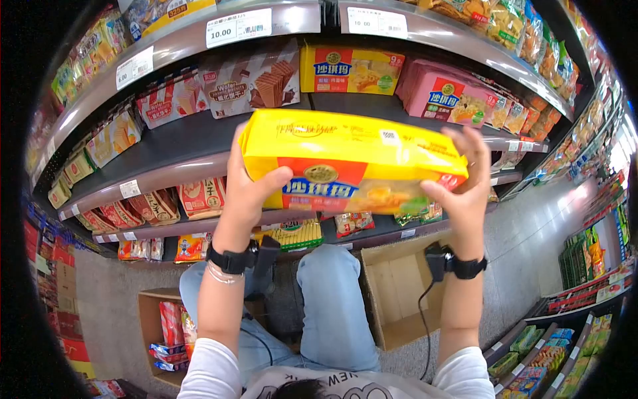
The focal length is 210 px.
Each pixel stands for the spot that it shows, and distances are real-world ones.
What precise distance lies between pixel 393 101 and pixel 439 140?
33.4 cm

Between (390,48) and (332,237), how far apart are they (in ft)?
2.464

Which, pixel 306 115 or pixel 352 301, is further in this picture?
pixel 352 301

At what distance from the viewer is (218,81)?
311 millimetres

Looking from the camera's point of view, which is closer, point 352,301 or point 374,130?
point 374,130

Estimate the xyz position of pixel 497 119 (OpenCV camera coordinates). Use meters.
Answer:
(0.521, -0.255, 0.456)

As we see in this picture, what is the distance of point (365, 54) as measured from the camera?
37.5 centimetres

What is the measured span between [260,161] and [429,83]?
391 millimetres

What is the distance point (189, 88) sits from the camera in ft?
1.130

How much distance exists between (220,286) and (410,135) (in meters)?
0.306

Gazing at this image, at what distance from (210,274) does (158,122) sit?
46.0 centimetres

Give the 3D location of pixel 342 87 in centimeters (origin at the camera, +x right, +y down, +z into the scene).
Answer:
(2.3, -27.5, 45.2)

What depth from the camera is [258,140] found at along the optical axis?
0.172 m

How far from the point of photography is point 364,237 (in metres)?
0.927

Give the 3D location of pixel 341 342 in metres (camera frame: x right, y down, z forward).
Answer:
(0.020, 0.342, 0.404)

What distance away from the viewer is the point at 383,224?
3.126 feet

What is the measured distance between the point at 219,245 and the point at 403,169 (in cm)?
23.4

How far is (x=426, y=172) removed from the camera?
19.8cm

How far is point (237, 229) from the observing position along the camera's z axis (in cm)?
21.9

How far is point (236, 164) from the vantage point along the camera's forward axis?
21.1 centimetres
